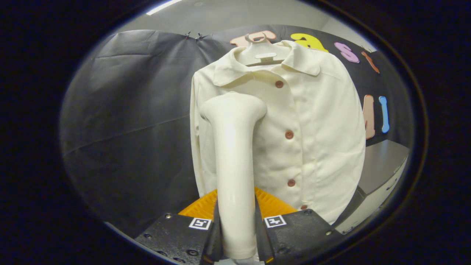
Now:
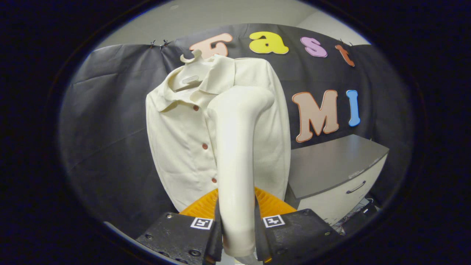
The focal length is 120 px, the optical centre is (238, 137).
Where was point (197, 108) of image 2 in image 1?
[281, 84]
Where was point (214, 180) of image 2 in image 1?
[291, 183]
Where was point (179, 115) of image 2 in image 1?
[252, 92]
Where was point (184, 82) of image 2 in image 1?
[256, 57]
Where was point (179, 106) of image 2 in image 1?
[252, 81]
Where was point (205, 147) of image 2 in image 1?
[290, 136]
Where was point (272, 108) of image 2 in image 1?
[354, 98]
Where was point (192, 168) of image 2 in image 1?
[263, 167]
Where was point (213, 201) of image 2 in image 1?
on the gripper
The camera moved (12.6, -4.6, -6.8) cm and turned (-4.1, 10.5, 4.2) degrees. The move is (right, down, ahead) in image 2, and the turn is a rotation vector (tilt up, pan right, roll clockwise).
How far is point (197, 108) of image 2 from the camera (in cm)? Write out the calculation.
Same point in image 1: (281, 84)
Lens distortion: too large to triangulate
Depth by eye ≈ 25.3 cm
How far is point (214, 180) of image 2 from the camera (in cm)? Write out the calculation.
Same point in image 1: (291, 183)
Lens distortion: too large to triangulate
Depth by eye ≈ 27.7 cm
